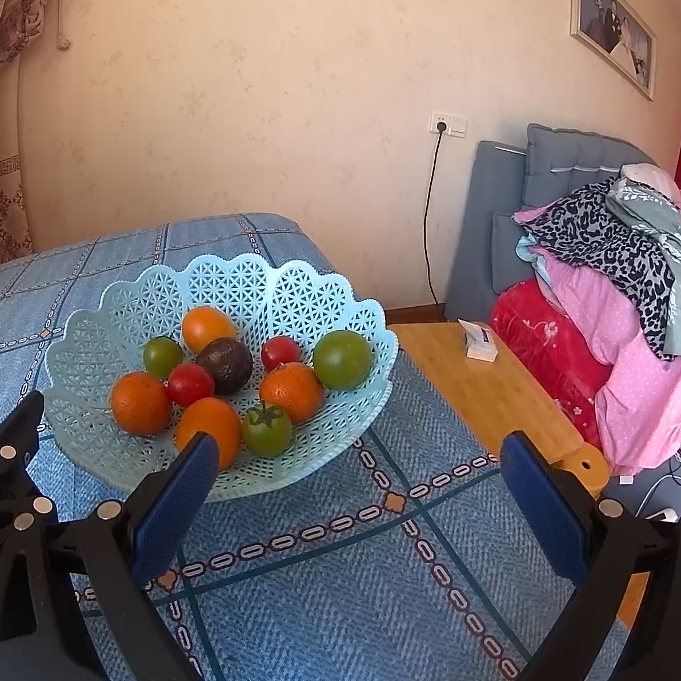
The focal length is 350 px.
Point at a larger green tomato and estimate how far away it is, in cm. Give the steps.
Position in the image: (342, 360)
Edge pixels: (320, 382), (365, 337)
Apparent size = √((365 − 320)² + (382 − 337)²) = 64 px
Actual size ≈ 3.5 cm
Distance = focal length × actual size / apparent size = 350 × 3.5 / 64 = 19.1 cm
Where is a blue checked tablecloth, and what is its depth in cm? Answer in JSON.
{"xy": [338, 603], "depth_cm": 12.3}
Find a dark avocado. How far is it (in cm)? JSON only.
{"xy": [225, 364], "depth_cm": 20.4}
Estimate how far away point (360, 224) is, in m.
1.277
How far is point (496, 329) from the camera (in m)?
1.298
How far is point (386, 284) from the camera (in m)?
1.486
